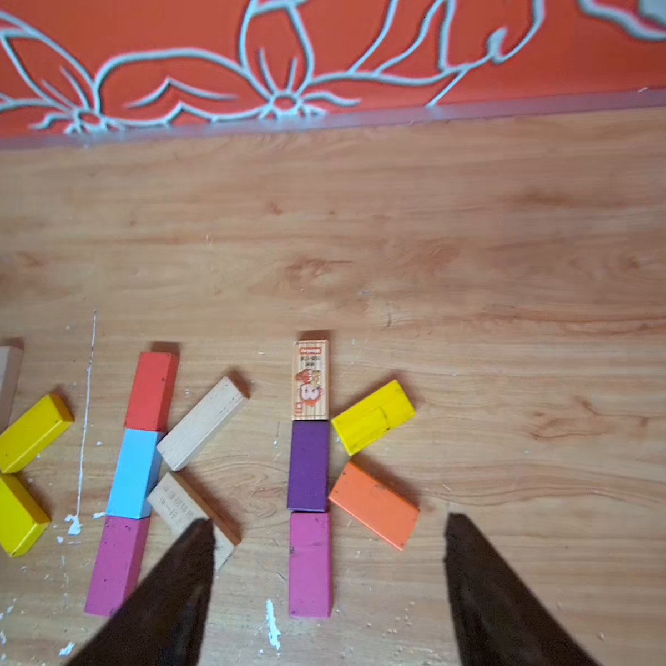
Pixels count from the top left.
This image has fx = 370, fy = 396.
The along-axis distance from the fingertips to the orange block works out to 12.7 cm.
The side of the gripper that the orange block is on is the right.
